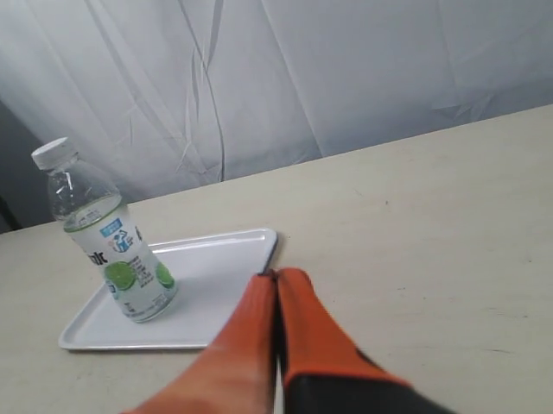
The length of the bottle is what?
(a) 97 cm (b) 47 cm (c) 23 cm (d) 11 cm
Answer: c
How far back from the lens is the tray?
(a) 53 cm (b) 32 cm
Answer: a
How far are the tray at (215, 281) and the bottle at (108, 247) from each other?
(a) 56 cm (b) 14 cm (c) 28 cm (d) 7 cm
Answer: b
